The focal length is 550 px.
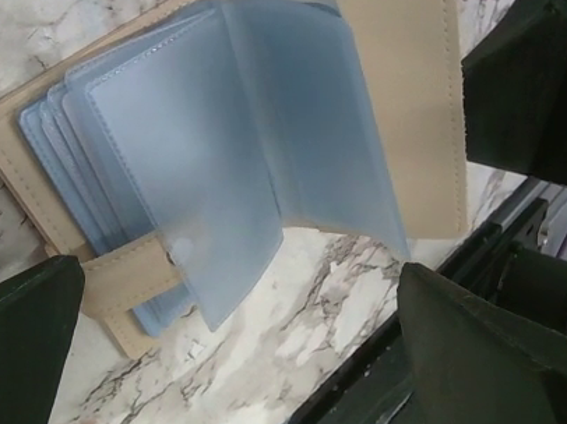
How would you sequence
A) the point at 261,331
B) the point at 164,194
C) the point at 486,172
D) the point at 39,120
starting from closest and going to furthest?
1. the point at 39,120
2. the point at 164,194
3. the point at 261,331
4. the point at 486,172

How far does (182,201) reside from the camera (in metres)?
0.176

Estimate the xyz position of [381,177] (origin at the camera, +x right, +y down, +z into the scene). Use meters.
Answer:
(0.030, -0.011, 0.172)

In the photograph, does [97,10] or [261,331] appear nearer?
[97,10]

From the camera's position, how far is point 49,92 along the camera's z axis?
0.141 m

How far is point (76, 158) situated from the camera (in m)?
0.150

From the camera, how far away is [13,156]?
5.62 inches

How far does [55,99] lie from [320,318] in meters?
0.193

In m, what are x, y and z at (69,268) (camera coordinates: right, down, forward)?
(-0.056, 0.015, 0.139)

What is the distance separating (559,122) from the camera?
0.223m

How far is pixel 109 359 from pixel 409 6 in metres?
0.153

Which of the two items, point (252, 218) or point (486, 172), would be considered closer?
point (252, 218)

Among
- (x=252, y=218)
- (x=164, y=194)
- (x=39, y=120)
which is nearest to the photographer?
(x=39, y=120)

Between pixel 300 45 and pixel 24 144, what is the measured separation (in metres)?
0.083

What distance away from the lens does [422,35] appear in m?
0.165

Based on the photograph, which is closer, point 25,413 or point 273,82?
point 25,413

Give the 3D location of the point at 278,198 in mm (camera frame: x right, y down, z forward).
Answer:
(-2, -5, 211)

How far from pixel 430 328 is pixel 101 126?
0.102 m

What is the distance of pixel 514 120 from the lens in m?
0.215

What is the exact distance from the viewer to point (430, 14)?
6.36 inches

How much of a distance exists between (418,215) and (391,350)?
206 millimetres

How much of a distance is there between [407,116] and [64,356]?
12.5 cm

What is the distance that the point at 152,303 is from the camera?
18.8cm
